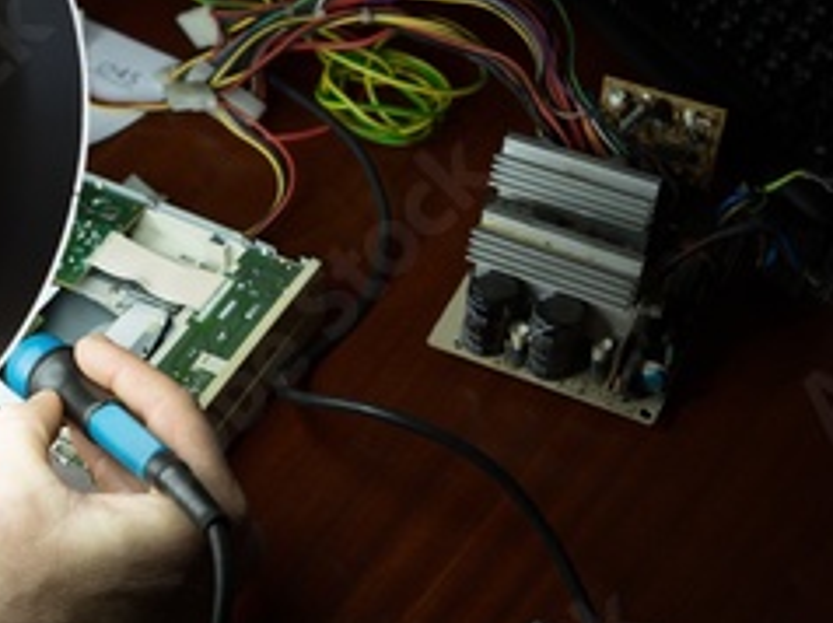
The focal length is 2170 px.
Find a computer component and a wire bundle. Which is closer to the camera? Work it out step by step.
Computer component: pixel (169, 306), depth: about 89.9 cm
Wire bundle: pixel (393, 57), depth: about 101.3 cm
Depths: 89.9 < 101.3
Closer to the camera: computer component
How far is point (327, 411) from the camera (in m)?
0.905
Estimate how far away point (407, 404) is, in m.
0.904
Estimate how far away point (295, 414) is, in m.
0.908
